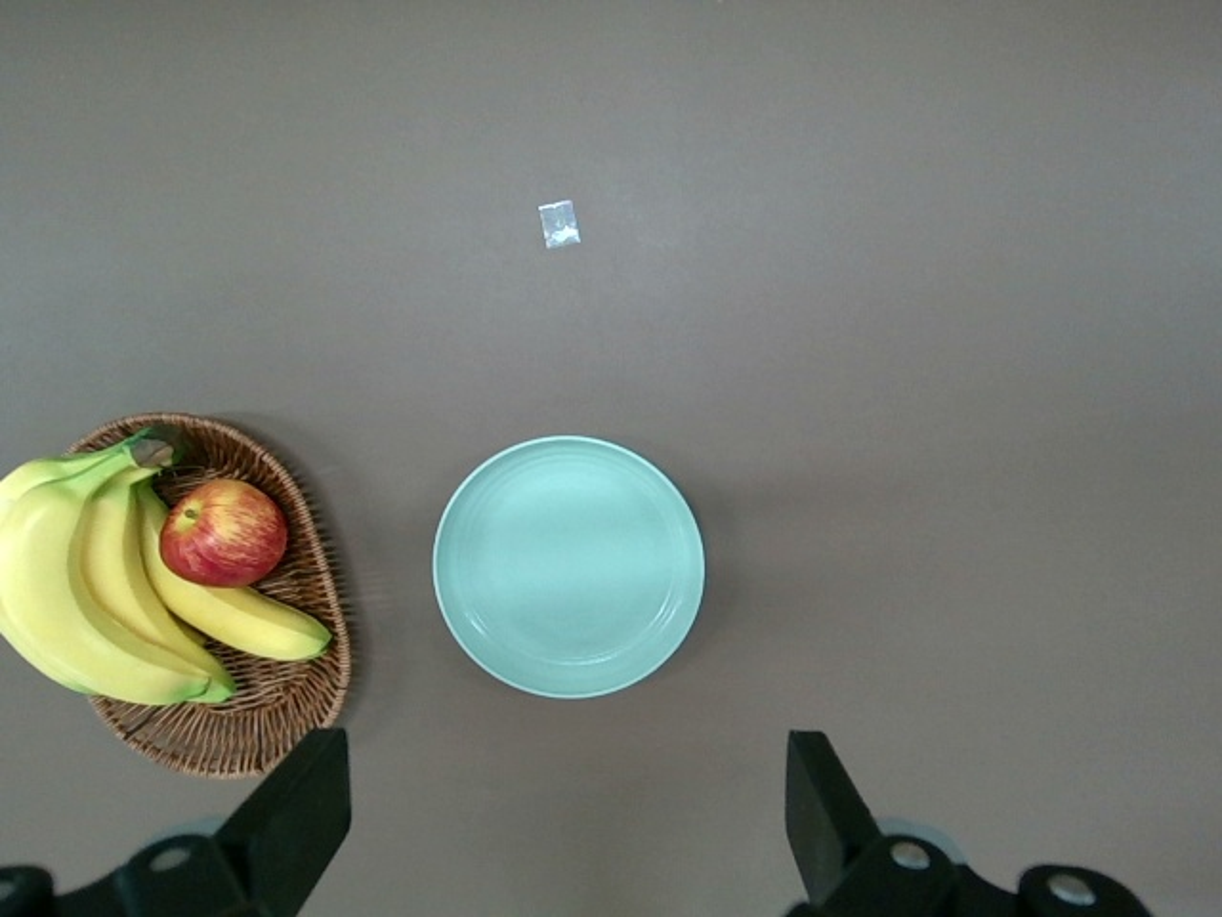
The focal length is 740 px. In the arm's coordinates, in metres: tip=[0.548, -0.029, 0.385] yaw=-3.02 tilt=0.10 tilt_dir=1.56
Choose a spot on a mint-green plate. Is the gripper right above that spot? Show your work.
Mint-green plate: at (566, 553)
Going straight down, the gripper lands at: (609, 457)
Error right in the image ≈ -0.034 m
Error up in the image ≈ -0.074 m
Image right, in the arm's axes = (cos(yaw), sin(yaw)) = (cos(-3.02), sin(-3.02)) = (-0.993, -0.121)
Image up, in the arm's axes = (-sin(yaw), cos(yaw)) = (0.121, -0.993)
Move = error right × image right + error up × image up = -0.034 × (-0.993, -0.121) + (-0.074) × (0.121, -0.993) = (0.025, 0.078) m
Target = tip + move = (0.548, -0.029) + (0.025, 0.078) = (0.573, 0.049) m
Length of the move = √(0.025² + 0.078²) = 0.082 m
Lined up (within 0.02 m)? 0.082 ≥ 0.02, so no
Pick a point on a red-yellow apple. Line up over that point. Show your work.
Red-yellow apple: at (226, 530)
Going straight down, the gripper lands at: (609, 457)
Error right in the image ≈ -0.254 m
Error up in the image ≈ -0.034 m
Image right, in the arm's axes = (cos(yaw), sin(yaw)) = (cos(-3.02), sin(-3.02)) = (-0.993, -0.121)
Image up, in the arm's axes = (-sin(yaw), cos(yaw)) = (0.121, -0.993)
Move = error right × image right + error up × image up = -0.254 × (-0.993, -0.121) + (-0.034) × (0.121, -0.993) = (0.248, 0.064) m
Target = tip + move = (0.548, -0.029) + (0.248, 0.064) = (0.796, 0.035) m
Length of the move = √(0.248² + 0.064²) = 0.256 m
Lined up before moving (within 0.02 m)? 0.256 ≥ 0.02, so no
